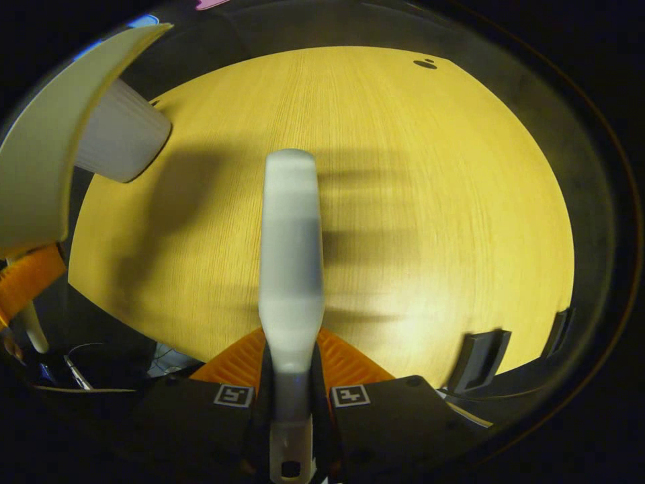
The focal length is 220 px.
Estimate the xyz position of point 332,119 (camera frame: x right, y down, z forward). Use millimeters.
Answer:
(19, -165, 218)

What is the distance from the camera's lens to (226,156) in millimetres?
226

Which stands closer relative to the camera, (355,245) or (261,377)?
(261,377)

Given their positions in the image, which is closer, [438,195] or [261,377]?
[261,377]

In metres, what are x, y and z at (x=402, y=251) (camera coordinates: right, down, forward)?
(0.071, 0.009, 0.179)

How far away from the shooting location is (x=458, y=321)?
0.159m

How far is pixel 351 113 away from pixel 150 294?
1.192ft

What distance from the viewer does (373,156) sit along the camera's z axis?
201 millimetres

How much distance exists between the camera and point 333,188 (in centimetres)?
19.8

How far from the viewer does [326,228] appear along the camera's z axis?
0.627 ft

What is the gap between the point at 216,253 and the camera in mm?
200

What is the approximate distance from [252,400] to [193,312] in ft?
0.576

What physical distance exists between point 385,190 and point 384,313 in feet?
0.408

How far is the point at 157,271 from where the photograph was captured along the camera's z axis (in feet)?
0.676

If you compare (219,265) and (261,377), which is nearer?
(261,377)

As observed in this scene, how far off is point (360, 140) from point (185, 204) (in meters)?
0.222

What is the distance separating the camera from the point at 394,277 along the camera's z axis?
176mm
